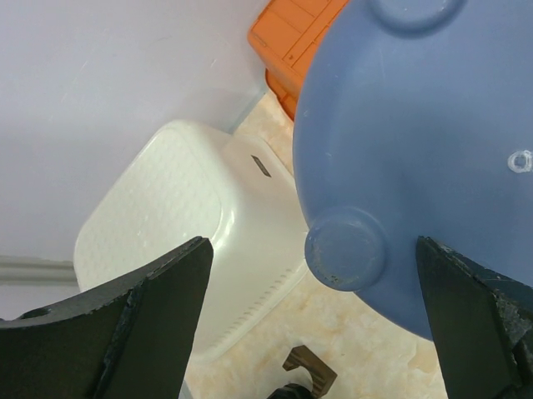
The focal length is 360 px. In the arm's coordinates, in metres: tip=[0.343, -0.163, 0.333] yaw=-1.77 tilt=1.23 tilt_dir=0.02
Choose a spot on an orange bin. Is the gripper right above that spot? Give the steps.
Orange bin: pixel (292, 24)
Spot straight below the gripper: (452, 287)
Offset right in the picture ≈ -0.144 m
Offset up in the picture ≈ 0.336 m
Picture right, in the arm's axes = (cos(yaw), sin(yaw)) = (cos(-1.77), sin(-1.77)) = (-0.198, -0.980)
Picture up, in the arm's axes = (-sin(yaw), cos(yaw)) = (0.980, -0.198)
Move = offset right × picture right + offset up × picture up = -0.144 × (-0.198, -0.980) + 0.336 × (0.980, -0.198) = (0.358, 0.075) m
Target = tip + move = (0.343, -0.163) + (0.358, 0.075) = (0.701, -0.088) m
Length of the move = √(0.358² + 0.075²) = 0.366 m
Lined up (within 0.02 m)? 0.366 ≥ 0.02, so no
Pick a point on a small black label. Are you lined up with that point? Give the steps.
Small black label: pixel (258, 162)
Spot straight below the gripper: (452, 287)
Offset right in the picture ≈ -0.238 m
Offset up in the picture ≈ 0.180 m
Picture right, in the arm's axes = (cos(yaw), sin(yaw)) = (cos(-1.77), sin(-1.77)) = (-0.198, -0.980)
Picture up, in the arm's axes = (-sin(yaw), cos(yaw)) = (0.980, -0.198)
Move = offset right × picture right + offset up × picture up = -0.238 × (-0.198, -0.980) + 0.180 × (0.980, -0.198) = (0.224, 0.198) m
Target = tip + move = (0.343, -0.163) + (0.224, 0.198) = (0.567, 0.035) m
Length of the move = √(0.224² + 0.198²) = 0.299 m
Lined up (within 0.02 m)? 0.299 ≥ 0.02, so no
